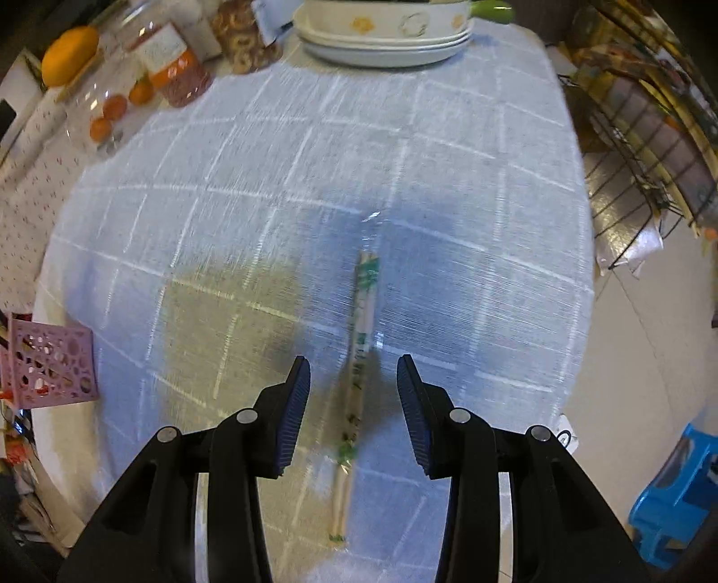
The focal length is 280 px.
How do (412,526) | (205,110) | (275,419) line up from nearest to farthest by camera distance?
(275,419) < (412,526) < (205,110)

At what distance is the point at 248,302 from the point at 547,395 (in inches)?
7.71

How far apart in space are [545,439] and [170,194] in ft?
0.906

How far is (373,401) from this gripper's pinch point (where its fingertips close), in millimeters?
28

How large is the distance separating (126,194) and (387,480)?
1.073 feet

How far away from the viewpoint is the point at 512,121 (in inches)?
6.44

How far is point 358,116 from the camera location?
0.175m

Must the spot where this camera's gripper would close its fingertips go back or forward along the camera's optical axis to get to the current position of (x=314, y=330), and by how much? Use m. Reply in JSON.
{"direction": "forward", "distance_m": 0.024}

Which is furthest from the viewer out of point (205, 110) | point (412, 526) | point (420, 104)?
point (205, 110)

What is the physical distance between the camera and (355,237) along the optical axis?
0.160 metres

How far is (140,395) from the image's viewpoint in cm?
15.7

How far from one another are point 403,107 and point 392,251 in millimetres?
121

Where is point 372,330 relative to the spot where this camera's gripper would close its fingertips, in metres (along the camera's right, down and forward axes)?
(0.009, -0.018, 0.022)

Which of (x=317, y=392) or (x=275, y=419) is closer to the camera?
(x=275, y=419)

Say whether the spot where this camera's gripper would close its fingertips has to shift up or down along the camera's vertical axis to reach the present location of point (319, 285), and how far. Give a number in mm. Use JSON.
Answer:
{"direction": "up", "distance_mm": 43}

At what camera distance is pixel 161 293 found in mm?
168

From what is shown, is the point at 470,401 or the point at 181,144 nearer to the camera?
the point at 470,401

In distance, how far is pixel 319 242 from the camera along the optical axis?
16.2cm

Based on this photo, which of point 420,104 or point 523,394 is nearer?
point 523,394

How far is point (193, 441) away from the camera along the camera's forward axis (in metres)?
0.069

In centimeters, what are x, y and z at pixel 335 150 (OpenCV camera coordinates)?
(-1.2, -10.1, 17.2)

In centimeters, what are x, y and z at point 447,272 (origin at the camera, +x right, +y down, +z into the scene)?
(5.4, -1.4, 15.2)

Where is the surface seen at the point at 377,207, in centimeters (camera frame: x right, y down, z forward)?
(1.4, -5.4, 16.2)

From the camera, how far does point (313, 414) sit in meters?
0.146

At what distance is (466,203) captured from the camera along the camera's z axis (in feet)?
0.515

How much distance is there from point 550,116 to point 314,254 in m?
0.245

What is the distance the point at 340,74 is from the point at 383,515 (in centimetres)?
33.8
